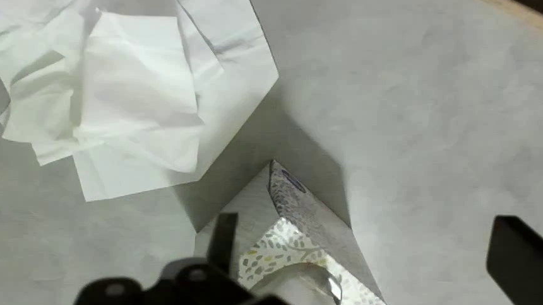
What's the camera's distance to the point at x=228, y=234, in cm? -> 14.0 cm
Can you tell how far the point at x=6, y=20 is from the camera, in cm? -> 40.1 cm
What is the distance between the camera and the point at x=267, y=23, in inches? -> 15.9 in
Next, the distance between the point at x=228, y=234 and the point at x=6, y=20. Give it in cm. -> 36.1 cm
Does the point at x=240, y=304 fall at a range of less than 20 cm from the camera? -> yes
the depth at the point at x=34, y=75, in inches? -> 15.8 in
